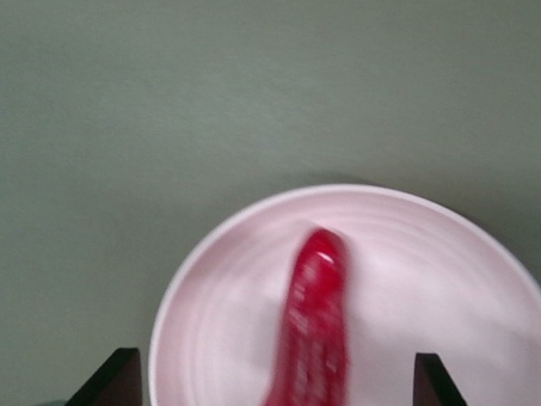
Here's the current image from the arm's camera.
(1) Checking: how far is the spot at x=469, y=200 from the spot at x=254, y=134, in millimeters? No need to be exact. Write numbers in words.
Solution: One hundred thirteen millimetres
(2) At what distance from the camera does the spot at x=252, y=174 appear, in millimeters? No need to be exact. Write numbers in words.
Solution: Two hundred forty-five millimetres
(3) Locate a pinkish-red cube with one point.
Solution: No pinkish-red cube visible
(4) Estimate how far the spot at x=521, y=57 lies from the chili at x=306, y=371 in the physical scene. Report lengths in millimeters. No need to be exact. Write numbers in words.
Solution: One hundred seventy-nine millimetres
